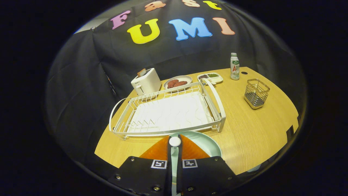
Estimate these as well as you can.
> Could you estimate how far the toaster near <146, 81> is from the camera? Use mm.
456 millimetres.
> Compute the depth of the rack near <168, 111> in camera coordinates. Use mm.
Close to 382 millimetres.
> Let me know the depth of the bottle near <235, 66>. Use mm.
Maybe 393 millimetres.
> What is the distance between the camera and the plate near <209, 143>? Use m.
It's 0.198 metres away.
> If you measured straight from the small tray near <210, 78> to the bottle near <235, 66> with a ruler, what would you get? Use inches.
Just about 7.2 inches.
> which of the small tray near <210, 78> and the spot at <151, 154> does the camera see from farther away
It's the small tray near <210, 78>.
